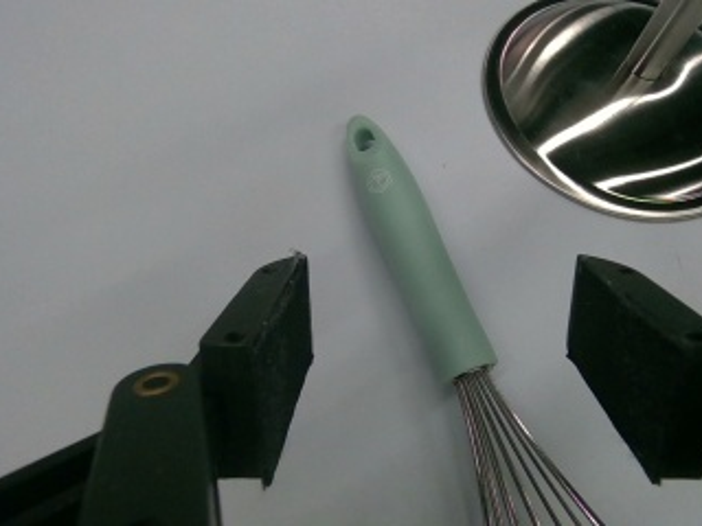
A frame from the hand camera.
Q: What distance separates pixel (12, 413) from the camera, in centimeters? Round it. Write numbers in words.
A: nineteen centimetres
Q: For pixel (626, 69) and the mint-green handle at (420, 257), whose distance to the camera is larger? Not visible? Then just say 'N/A'.
A: pixel (626, 69)
